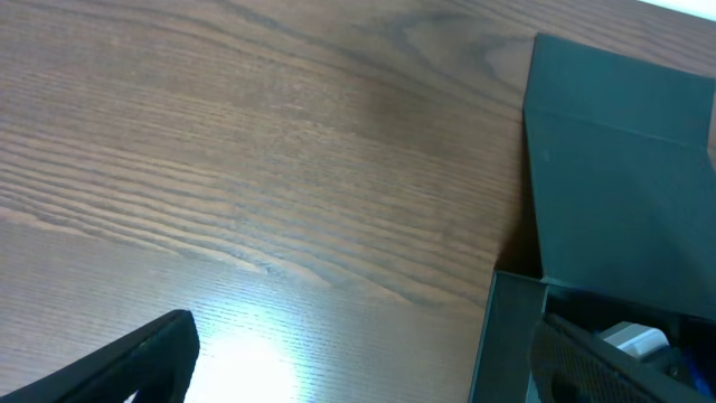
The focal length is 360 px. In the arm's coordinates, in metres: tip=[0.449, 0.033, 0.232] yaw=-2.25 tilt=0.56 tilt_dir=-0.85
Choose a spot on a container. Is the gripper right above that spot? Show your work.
Container: pixel (627, 178)
Going straight down, the gripper lands at: (331, 262)
Error right in the image ≈ 0.269 m
Error up in the image ≈ 0.079 m
Image right, in the arm's axes = (cos(yaw), sin(yaw)) = (cos(-2.25), sin(-2.25)) = (-0.628, -0.778)
Image up, in the arm's axes = (-sin(yaw), cos(yaw)) = (0.778, -0.628)
Move = error right × image right + error up × image up = 0.269 × (-0.628, -0.778) + 0.079 × (0.778, -0.628) = (-0.107, -0.259) m
New position = tip + move = (0.449, 0.033) + (-0.107, -0.259) = (0.342, -0.226) m
Length of the move = √((-0.107)² + (-0.259)²) = 0.280 m
Lined up (within 0.02 m)? 0.280 ≥ 0.02, so no
